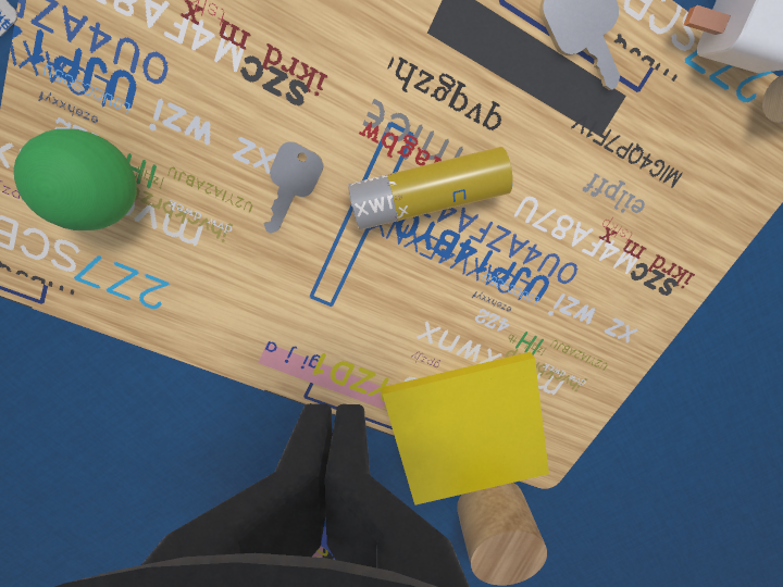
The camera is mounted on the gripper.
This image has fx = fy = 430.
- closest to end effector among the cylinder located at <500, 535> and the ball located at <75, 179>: the ball
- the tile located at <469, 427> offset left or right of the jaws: 0.060 metres to the right
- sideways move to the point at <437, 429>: 0.042 metres to the right
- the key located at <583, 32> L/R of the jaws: right
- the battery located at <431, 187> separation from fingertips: 0.119 metres
